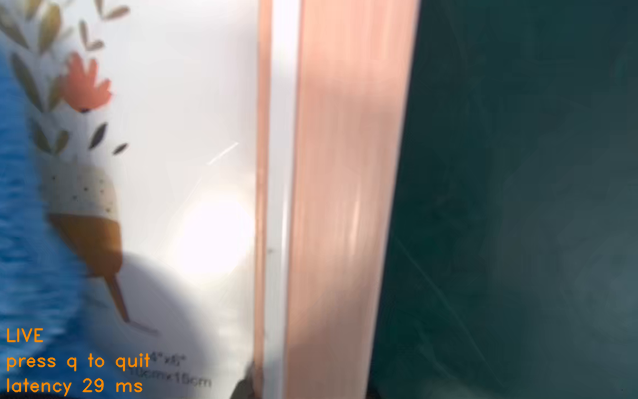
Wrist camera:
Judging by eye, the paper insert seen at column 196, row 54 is 6.9 centimetres from the camera.
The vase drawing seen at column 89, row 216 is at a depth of 8.1 centimetres.
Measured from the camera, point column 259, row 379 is 8.0 centimetres away.
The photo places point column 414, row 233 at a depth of 8.4 centimetres.
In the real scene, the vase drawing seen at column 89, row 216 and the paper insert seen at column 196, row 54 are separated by 4.3 centimetres, point to point.
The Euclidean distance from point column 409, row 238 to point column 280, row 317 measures 3.3 centimetres.
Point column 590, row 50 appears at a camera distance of 7.0 centimetres.
